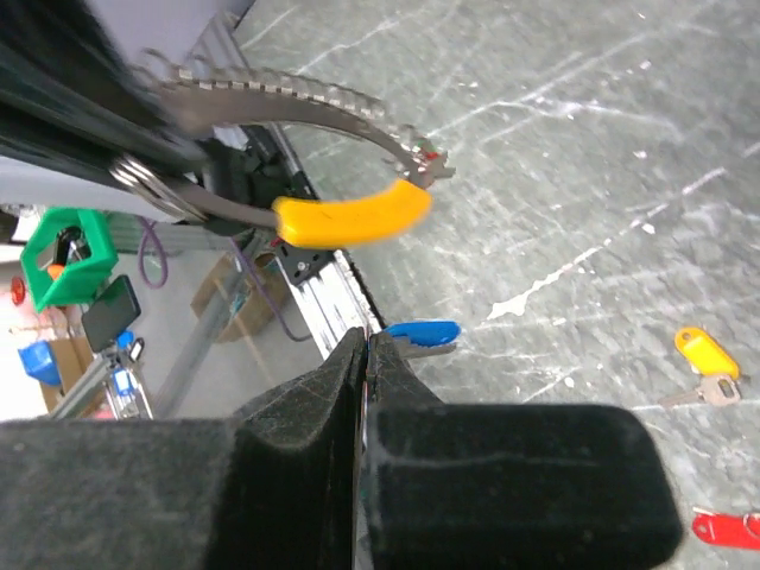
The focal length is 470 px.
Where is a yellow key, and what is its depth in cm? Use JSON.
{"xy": [705, 355], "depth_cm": 34.6}
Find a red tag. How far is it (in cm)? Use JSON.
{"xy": [716, 529], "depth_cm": 34.5}
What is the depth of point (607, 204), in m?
0.38
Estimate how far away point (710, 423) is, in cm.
34.8
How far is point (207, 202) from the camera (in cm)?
12.4
